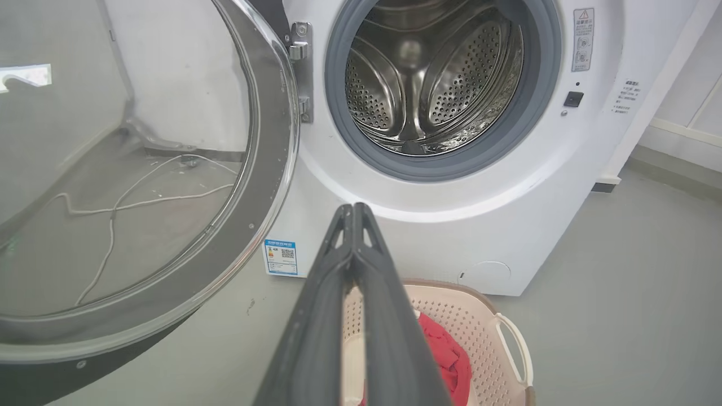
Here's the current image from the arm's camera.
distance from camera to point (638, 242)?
about 0.878m
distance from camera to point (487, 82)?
about 0.706m
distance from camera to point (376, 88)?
about 0.770m
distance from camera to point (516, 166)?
about 0.475m
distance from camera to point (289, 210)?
about 0.533m
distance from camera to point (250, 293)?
about 0.644m
